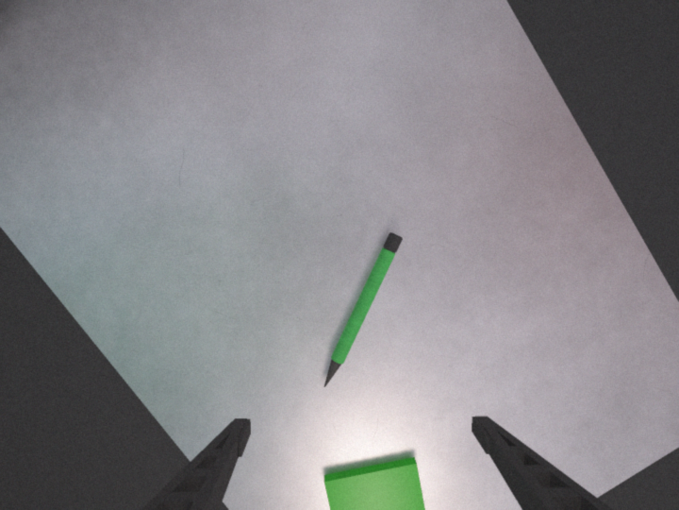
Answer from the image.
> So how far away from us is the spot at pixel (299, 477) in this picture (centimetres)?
~28.4 centimeters
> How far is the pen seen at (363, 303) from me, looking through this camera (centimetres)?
~25.9 centimeters
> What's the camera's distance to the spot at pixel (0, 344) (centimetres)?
~26.6 centimeters
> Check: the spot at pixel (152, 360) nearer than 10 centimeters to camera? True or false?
false
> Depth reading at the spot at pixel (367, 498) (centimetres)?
~28.0 centimeters
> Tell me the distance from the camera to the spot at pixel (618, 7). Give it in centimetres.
~24.9 centimeters
